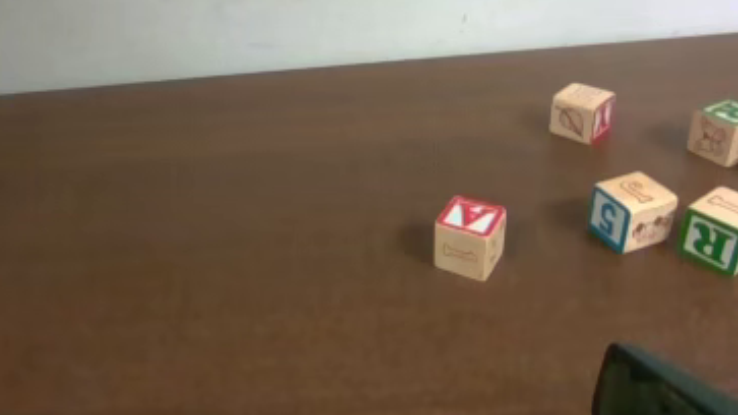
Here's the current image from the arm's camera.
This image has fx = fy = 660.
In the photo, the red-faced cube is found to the right of the gripper.
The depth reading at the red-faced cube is 34.5 cm.
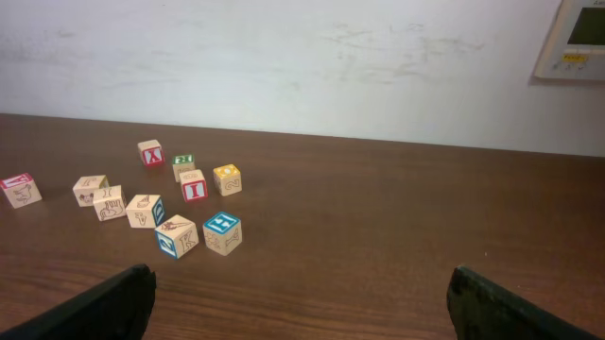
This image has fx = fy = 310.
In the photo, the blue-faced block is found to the left of the gripper.
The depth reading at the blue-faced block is 32.1 cm.
